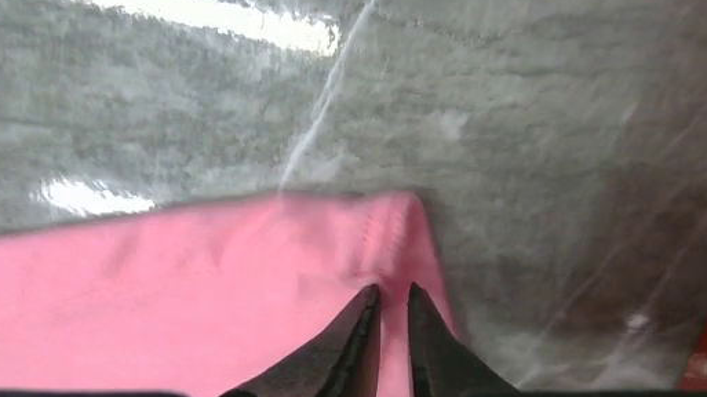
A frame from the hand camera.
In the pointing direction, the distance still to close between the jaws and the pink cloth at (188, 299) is 0.6 inches.
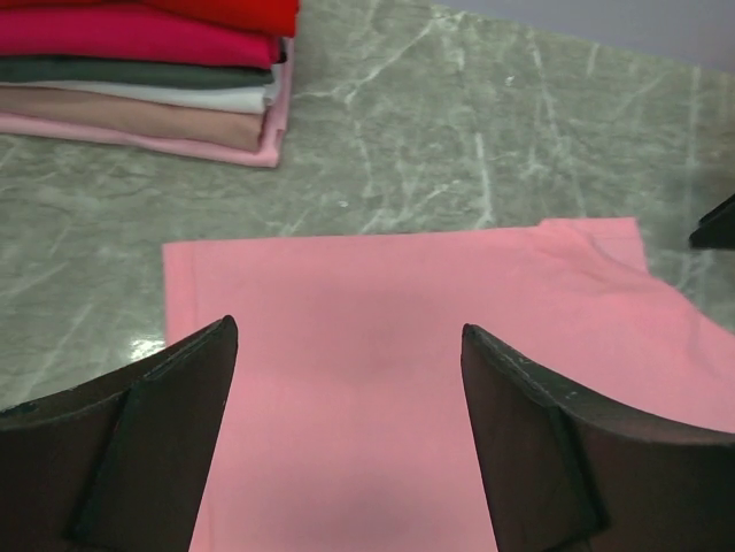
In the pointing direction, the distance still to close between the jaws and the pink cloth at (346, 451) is 1.5 inches.
